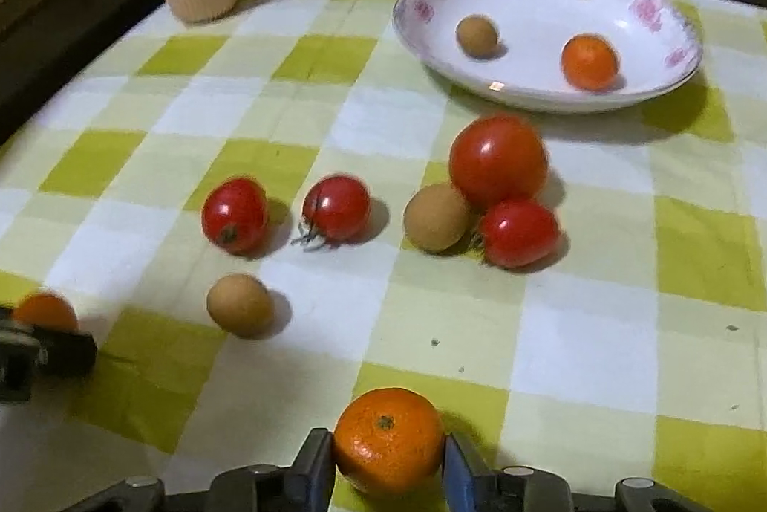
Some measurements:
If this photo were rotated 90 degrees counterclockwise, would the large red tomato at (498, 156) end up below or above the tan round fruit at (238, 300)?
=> above
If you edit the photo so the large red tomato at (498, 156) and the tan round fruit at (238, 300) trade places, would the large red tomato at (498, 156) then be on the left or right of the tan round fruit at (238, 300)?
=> left
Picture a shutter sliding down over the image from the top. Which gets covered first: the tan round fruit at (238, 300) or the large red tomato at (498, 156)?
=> the large red tomato
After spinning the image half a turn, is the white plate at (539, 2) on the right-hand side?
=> no
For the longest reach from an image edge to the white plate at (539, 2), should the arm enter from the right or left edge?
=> left
